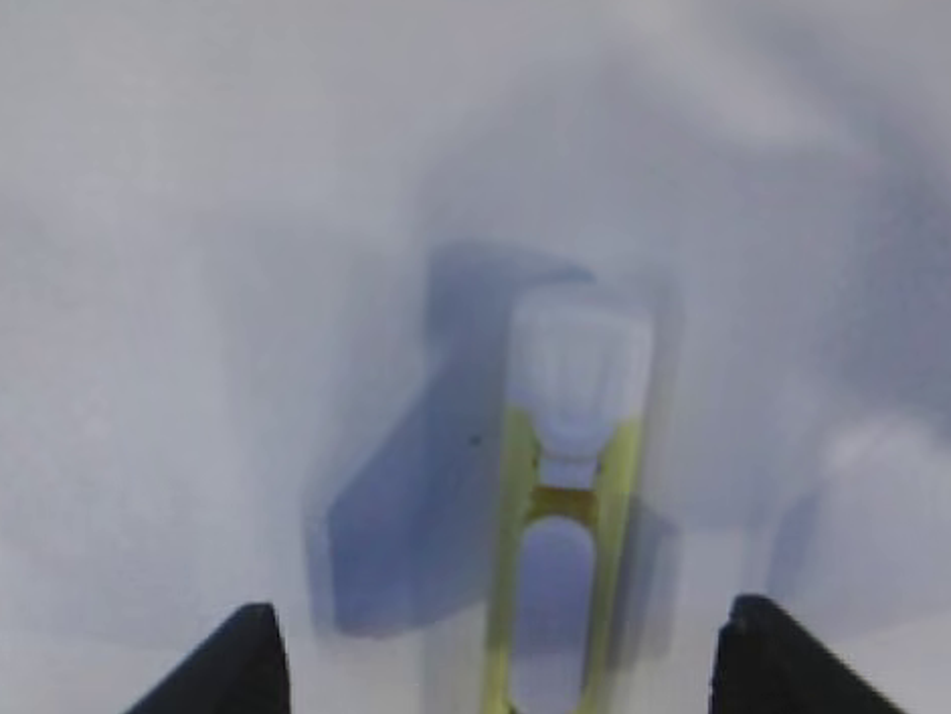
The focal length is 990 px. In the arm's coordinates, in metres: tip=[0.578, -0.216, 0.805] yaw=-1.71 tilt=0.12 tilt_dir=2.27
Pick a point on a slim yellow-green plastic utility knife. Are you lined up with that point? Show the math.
Slim yellow-green plastic utility knife: at (577, 338)
Spot straight below the gripper: (494, 630)
Error right in the image ≈ 0.008 m
Error up in the image ≈ 0.038 m
Image right, in the arm's axes = (cos(yaw), sin(yaw)) = (cos(-1.71), sin(-1.71)) = (-0.139, -0.990)
Image up, in the arm's axes = (-sin(yaw), cos(yaw)) = (0.990, -0.139)
Move = error right × image right + error up × image up = 0.008 × (-0.139, -0.990) + 0.038 × (0.990, -0.139) = (0.037, -0.013) m
New position = tip + move = (0.578, -0.216) + (0.037, -0.013) = (0.615, -0.229) m
Distance to move = √(0.037² + (-0.013)²) = 0.039 m
Lined up (within 0.02 m)? 0.039 ≥ 0.02, so no
